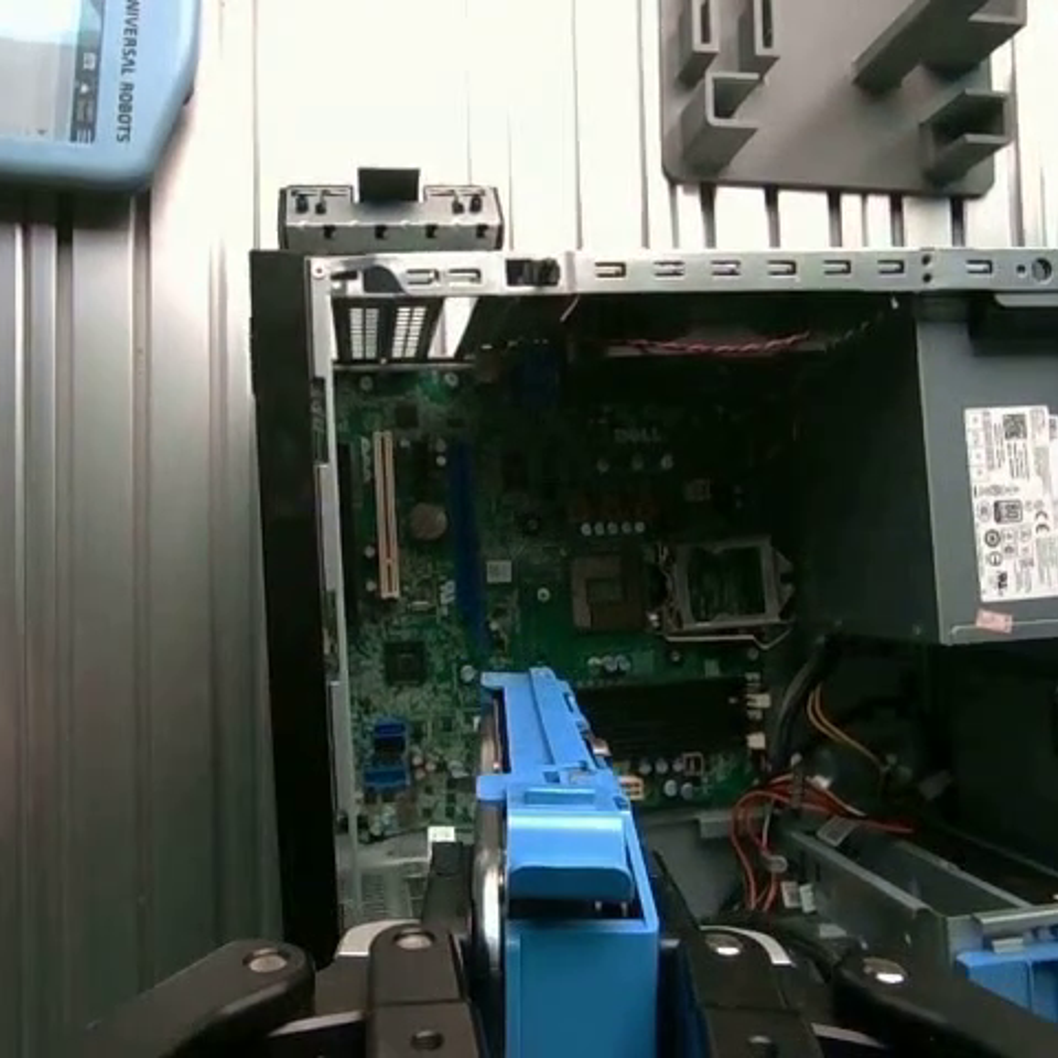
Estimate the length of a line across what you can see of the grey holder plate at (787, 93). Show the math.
Actual size ≈ 19.0 cm
Opposite edges: (664, 98), (1010, 98)
Size in the image = 1010 - 664 = 346 px
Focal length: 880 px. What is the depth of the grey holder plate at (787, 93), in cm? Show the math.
Depth = focal length * actual size / size in the image = 880 * 19.0 / 346 = 48.3 cm
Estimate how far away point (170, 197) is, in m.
0.47
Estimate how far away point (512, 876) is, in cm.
11.7
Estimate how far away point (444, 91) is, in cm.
49.0
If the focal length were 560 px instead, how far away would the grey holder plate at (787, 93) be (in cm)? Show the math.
Depth = focal length * actual size / size in the image = 560 * 19.0 / 346 = 30.8 cm
